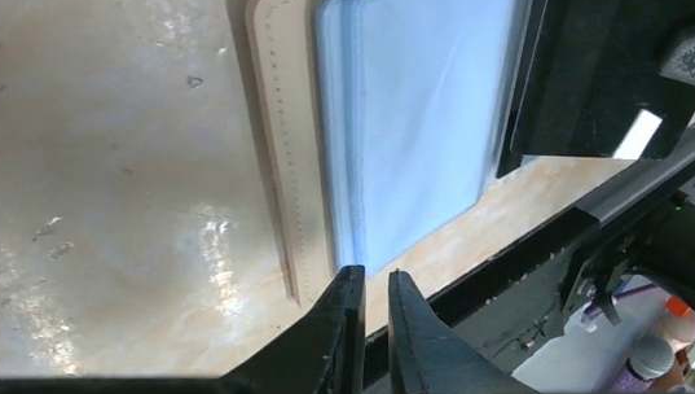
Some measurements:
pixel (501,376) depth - 79mm
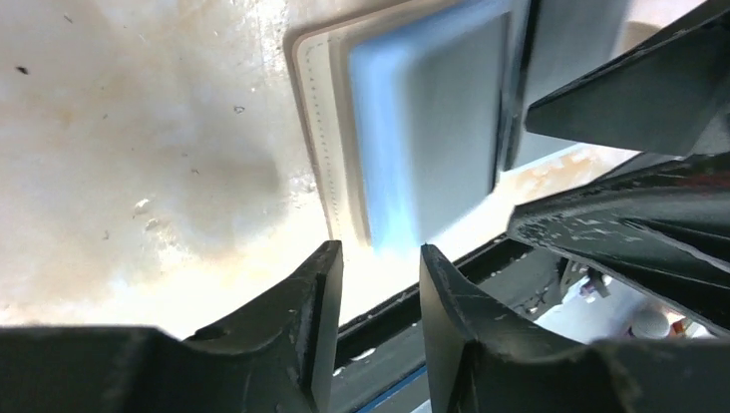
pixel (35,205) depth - 110mm
